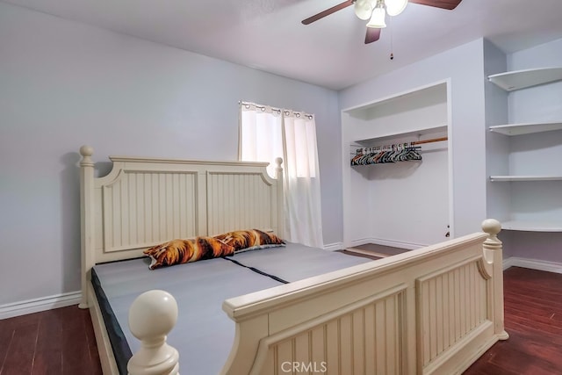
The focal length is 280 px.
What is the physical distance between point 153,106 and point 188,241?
4.43 ft

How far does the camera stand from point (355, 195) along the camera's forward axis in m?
4.39

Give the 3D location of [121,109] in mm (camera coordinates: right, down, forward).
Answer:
(-1432, -702, 2547)

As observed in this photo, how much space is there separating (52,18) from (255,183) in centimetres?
220

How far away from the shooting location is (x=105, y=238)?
2328mm

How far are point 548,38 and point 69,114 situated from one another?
14.8 feet

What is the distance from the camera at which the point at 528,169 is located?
310cm

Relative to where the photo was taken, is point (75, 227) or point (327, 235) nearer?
point (75, 227)

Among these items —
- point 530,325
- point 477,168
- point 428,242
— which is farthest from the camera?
point 428,242

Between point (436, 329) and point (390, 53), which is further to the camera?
point (390, 53)

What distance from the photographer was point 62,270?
2.30 metres

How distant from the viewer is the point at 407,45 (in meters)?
2.88

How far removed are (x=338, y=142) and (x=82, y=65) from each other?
3.16 m

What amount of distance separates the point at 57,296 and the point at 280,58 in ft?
9.90

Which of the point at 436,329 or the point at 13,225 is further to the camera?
the point at 13,225

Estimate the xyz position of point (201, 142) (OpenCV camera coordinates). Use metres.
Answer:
(-0.83, -0.47, 2.97)

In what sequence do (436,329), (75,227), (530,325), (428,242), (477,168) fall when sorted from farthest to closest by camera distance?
1. (428,242)
2. (477,168)
3. (75,227)
4. (530,325)
5. (436,329)

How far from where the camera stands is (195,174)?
277 centimetres

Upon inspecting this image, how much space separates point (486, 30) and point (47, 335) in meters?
4.26

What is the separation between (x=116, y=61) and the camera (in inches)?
99.5

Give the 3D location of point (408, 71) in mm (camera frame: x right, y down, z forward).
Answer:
(1540, -1397, 3416)

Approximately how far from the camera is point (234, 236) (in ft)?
8.45

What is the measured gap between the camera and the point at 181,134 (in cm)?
285
